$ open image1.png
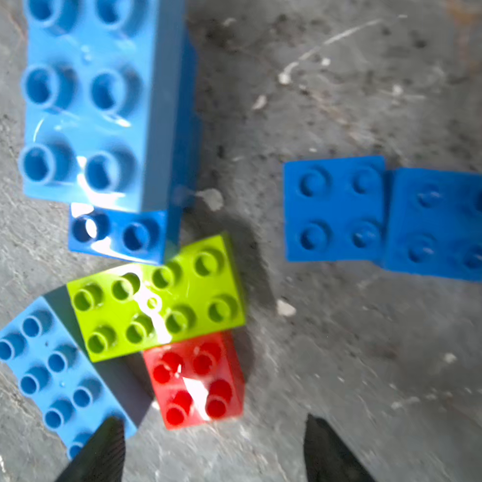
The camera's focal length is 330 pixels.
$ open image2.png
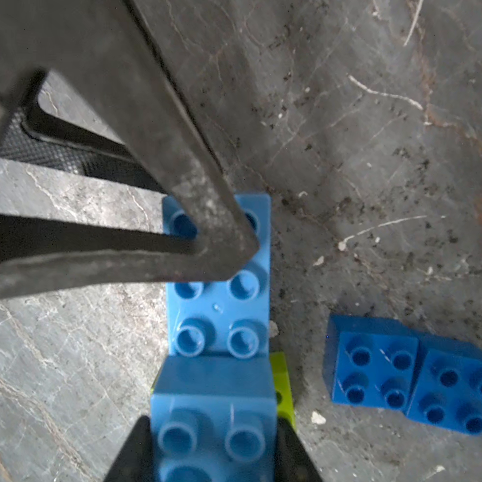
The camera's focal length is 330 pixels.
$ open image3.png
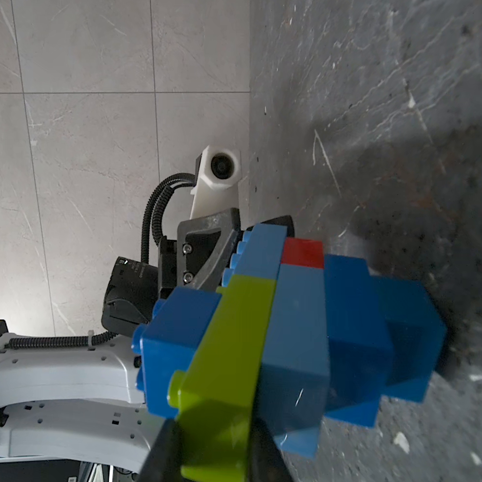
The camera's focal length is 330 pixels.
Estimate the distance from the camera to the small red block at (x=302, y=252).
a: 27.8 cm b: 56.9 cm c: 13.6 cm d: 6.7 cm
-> c
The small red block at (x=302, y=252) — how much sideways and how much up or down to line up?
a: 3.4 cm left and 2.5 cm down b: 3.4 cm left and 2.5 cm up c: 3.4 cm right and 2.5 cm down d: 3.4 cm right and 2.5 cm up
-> d
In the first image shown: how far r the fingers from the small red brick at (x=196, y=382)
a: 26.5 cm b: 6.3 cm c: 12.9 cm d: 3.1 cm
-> d
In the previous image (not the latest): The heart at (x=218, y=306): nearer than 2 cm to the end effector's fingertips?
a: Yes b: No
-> b
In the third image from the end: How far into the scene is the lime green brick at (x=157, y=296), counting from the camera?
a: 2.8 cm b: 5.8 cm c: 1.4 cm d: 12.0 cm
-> d
